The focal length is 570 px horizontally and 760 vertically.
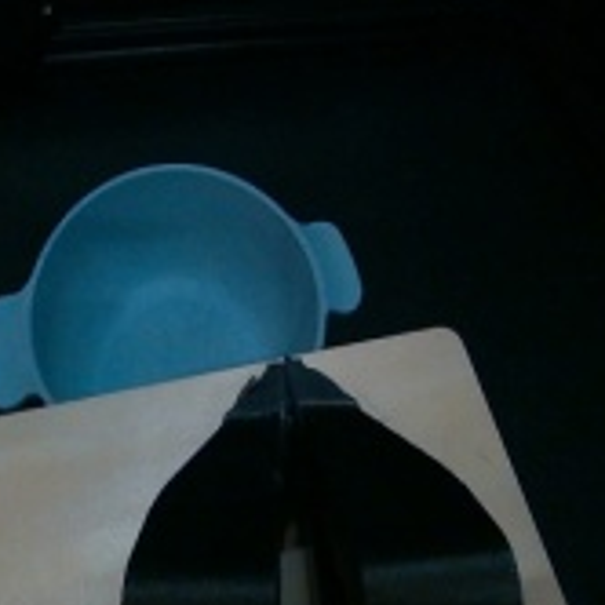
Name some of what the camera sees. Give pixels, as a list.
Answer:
- wooden box (82, 570)
- blue-grey bowl (169, 286)

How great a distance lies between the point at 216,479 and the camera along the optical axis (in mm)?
88

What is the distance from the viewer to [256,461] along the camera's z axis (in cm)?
9.5

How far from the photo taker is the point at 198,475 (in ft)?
0.291

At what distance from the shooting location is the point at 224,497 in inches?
3.26

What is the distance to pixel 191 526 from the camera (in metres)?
0.075

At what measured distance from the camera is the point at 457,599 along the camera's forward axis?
0.071 m

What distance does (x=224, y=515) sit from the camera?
0.257 ft
